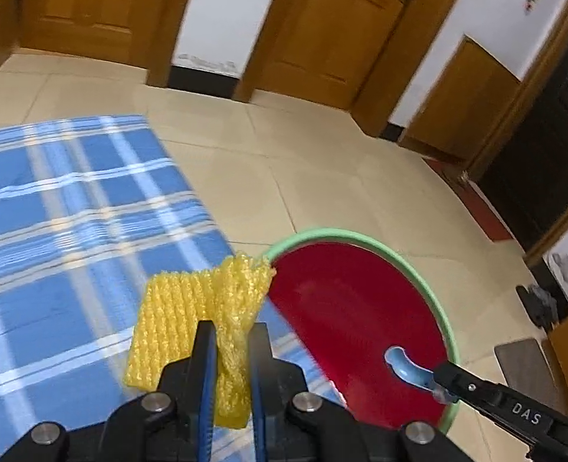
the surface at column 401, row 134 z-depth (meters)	2.3
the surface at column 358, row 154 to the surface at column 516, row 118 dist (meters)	1.4
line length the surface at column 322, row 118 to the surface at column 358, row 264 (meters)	1.8
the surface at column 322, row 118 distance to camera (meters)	2.1
